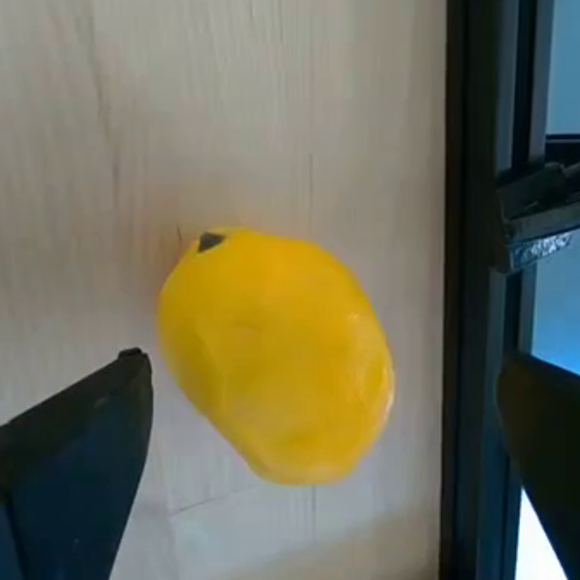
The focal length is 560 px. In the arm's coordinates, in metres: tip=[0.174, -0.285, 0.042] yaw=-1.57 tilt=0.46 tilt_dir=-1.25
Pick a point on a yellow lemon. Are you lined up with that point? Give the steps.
Yellow lemon: at (279, 360)
Spot straight below the gripper: (305, 384)
Error right in the picture ≈ -0.003 m
Error up in the picture ≈ 0.004 m
Picture right, in the arm's axes = (cos(yaw), sin(yaw)) = (cos(-1.57), sin(-1.57)) = (0.001, -1.000)
Picture up, in the arm's axes = (-sin(yaw), cos(yaw)) = (1.000, 0.001)
Move = error right × picture right + error up × picture up = -0.003 × (0.001, -1.000) + 0.004 × (1.000, 0.001) = (0.004, 0.003) m
Goal = tip + move = (0.174, -0.285) + (0.004, 0.003) = (0.178, -0.282) m
Length of the move = √(0.004² + 0.003²) = 0.005 m
Lined up (within 0.02 m)? 0.005 < 0.02, so yes
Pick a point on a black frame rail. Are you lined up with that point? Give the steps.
Black frame rail: at (487, 246)
Spot straight below the gripper: (305, 384)
Error right in the picture ≈ 0.076 m
Error up in the picture ≈ 0.021 m
Picture right, in the arm's axes = (cos(yaw), sin(yaw)) = (cos(-1.57), sin(-1.57)) = (0.001, -1.000)
Picture up, in the arm's axes = (-sin(yaw), cos(yaw)) = (1.000, 0.001)
Move = error right × picture right + error up × picture up = 0.076 × (0.001, -1.000) + 0.021 × (1.000, 0.001) = (0.021, -0.076) m
Goal = tip + move = (0.174, -0.285) + (0.021, -0.076) = (0.195, -0.361) m
Length of the move = √(0.021² + (-0.076)²) = 0.079 m
Lined up (within 0.02 m)? 0.079 ≥ 0.02, so no
